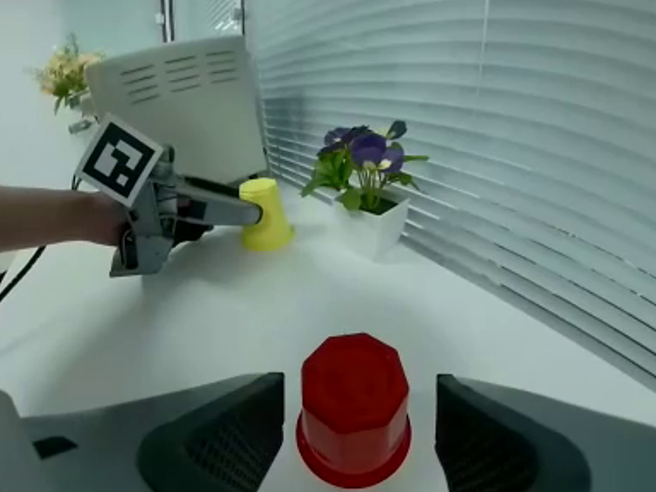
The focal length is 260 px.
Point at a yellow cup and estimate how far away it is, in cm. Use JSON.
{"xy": [272, 234], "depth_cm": 31.1}
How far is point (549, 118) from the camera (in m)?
0.178
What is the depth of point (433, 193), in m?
0.303
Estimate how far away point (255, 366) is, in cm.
18.4
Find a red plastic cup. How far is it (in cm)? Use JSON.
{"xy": [354, 426], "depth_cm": 8.7}
